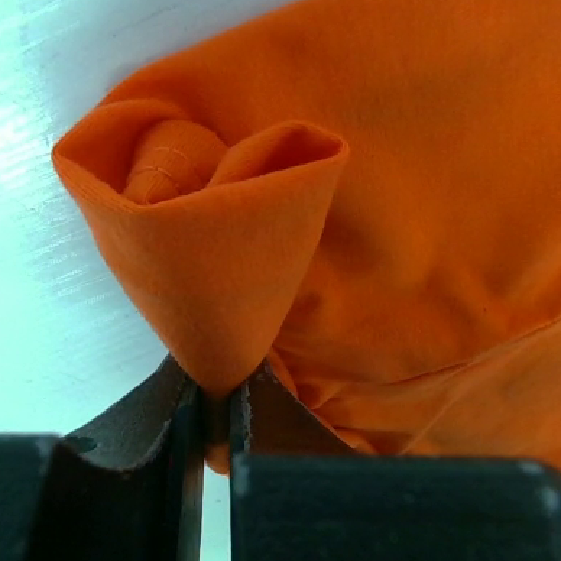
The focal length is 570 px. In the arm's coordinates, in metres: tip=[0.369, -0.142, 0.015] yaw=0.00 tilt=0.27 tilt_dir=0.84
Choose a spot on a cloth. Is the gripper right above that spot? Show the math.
Cloth: pixel (421, 187)
Where the gripper would land: (223, 329)
Error right in the picture ≈ 0.045 m
Error up in the picture ≈ 0.043 m
Picture right, in the arm's axes = (cos(yaw), sin(yaw)) = (cos(0.00), sin(0.00)) = (1.000, 0.000)
Picture up, in the arm's axes = (-sin(yaw), cos(yaw)) = (0.000, 1.000)
Move = error right * picture right + error up * picture up = 0.045 * (1.000, 0.000) + 0.043 * (0.000, 1.000) = (0.045, 0.043) m
New position = tip + move = (0.369, -0.142) + (0.045, 0.043) = (0.414, -0.099) m
Length of the move = sqrt(0.045^2 + 0.043^2) = 0.062 m
Lined up (within 0.02 m)? 0.062 >= 0.02, so no
